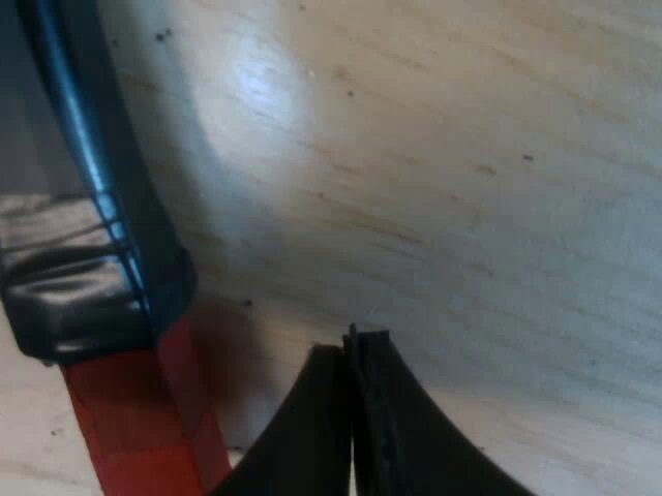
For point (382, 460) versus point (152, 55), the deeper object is point (152, 55).
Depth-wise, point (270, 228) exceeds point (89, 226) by 2.5 cm.
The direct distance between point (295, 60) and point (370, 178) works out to 2.5 cm.
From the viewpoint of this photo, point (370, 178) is 11.8 cm away.
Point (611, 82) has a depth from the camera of 11.0 cm.
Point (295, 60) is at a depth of 11.1 cm.
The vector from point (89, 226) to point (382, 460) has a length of 5.6 cm.
